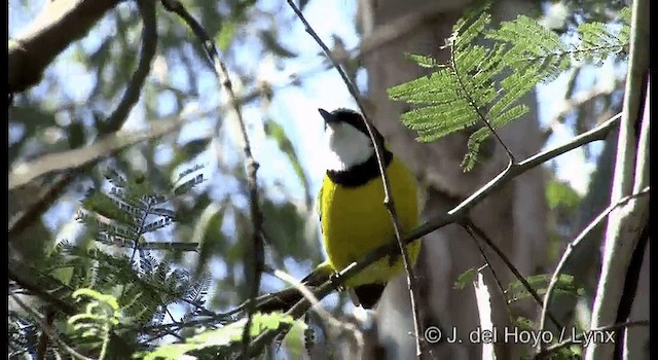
Camera distance of the feathery green foliage at (496, 74)? [millimetres] Format: JSON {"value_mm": 826}
depth check: point (331, 132) beyond the thin twig at (441, 222)? Format: JSON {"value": true}
In this image, which is closer: point (480, 117) or point (631, 291)? Format: JSON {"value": "point (631, 291)"}
Has point (642, 116) got more than 500 millimeters of space between it and the camera? Format: JSON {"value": true}
What's the distance between point (331, 132) and the feathery green foliage at (496, 74)? [millimetres] Format: JSON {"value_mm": 356}
From point (642, 116), how far is the thin twig at (441, 222)? [millimetres] Format: JSON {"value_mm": 160}
